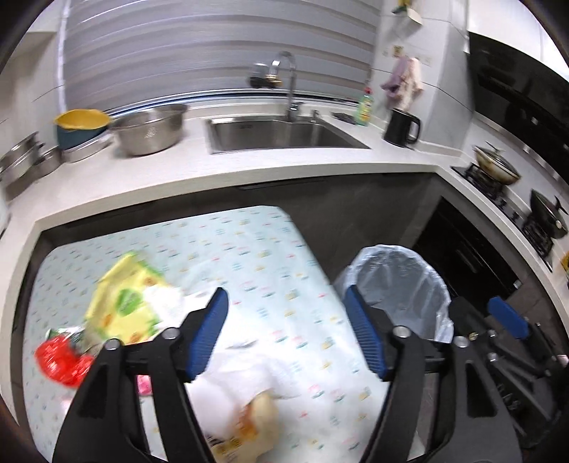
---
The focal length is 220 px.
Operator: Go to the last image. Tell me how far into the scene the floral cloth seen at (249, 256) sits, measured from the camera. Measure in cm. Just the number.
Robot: 39.2
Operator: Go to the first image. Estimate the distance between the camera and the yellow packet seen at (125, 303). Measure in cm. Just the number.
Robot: 24.8
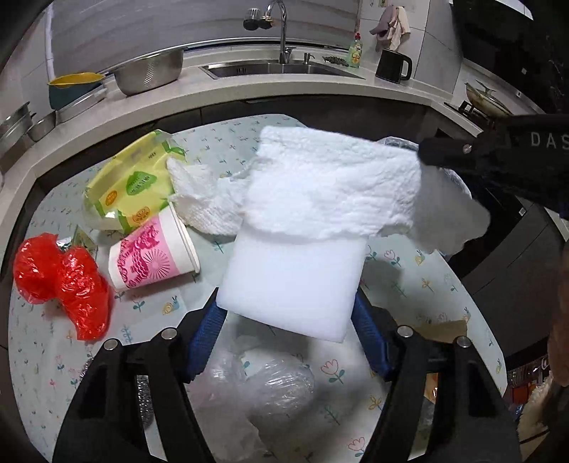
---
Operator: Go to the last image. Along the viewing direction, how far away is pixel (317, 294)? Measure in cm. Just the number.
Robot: 9.8
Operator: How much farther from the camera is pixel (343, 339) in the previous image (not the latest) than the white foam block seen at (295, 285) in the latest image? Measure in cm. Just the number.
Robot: 19.0
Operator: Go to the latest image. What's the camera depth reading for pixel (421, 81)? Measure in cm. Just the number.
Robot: 78.6
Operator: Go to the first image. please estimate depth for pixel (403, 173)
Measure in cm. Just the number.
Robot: 76.2
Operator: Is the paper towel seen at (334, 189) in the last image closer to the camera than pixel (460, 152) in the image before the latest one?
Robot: yes
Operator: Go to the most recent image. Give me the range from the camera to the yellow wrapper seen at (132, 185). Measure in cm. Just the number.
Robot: 22.6
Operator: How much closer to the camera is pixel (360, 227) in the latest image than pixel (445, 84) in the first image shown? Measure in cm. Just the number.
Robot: 55.1
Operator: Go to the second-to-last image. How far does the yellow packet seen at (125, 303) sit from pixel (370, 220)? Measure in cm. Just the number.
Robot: 88.9
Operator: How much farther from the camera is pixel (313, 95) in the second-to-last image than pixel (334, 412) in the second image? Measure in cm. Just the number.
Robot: 88.7
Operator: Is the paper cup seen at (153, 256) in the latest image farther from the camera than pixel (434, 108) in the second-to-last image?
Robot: no
